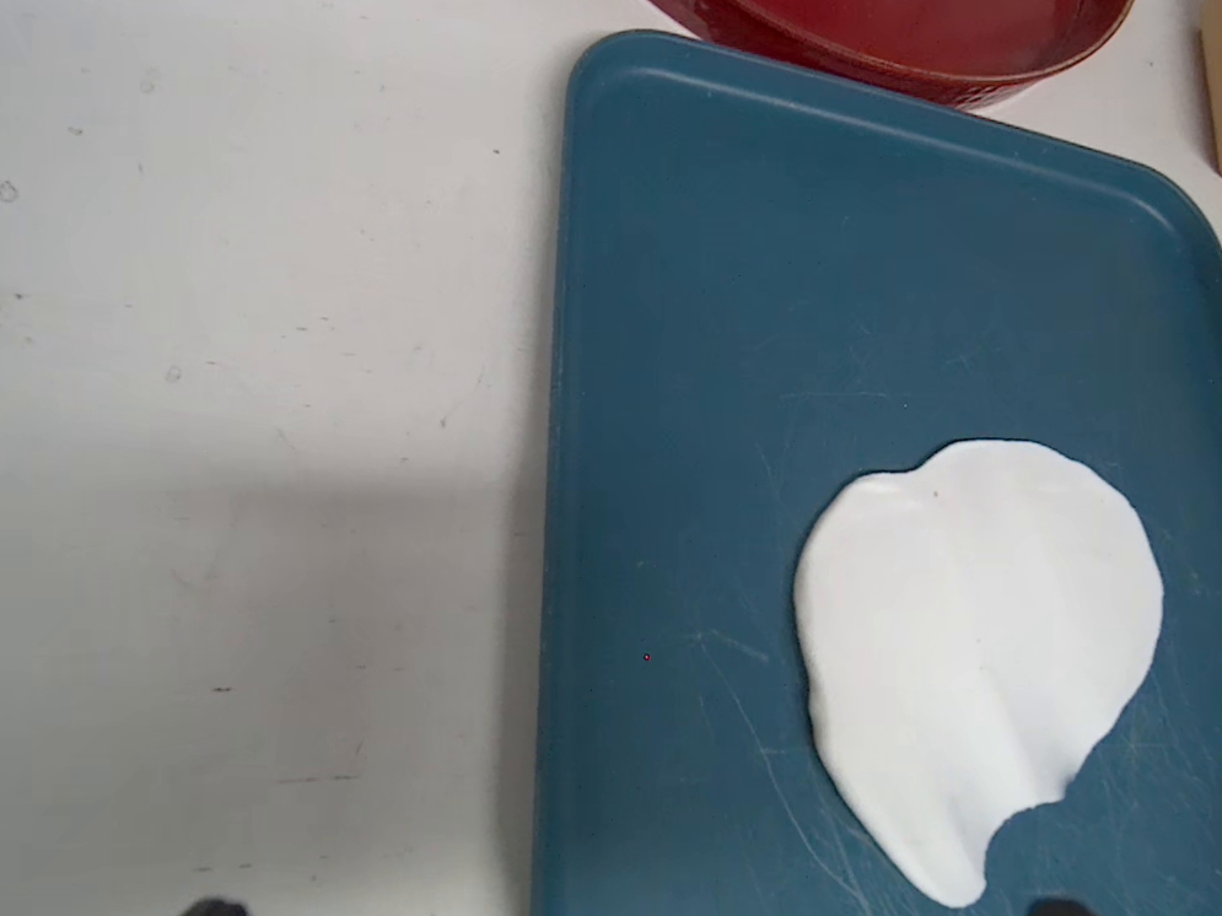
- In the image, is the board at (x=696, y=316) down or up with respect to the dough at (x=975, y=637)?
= up
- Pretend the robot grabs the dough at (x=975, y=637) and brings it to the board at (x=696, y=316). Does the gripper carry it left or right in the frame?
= left
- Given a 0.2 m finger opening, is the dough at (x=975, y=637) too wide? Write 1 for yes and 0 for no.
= 0
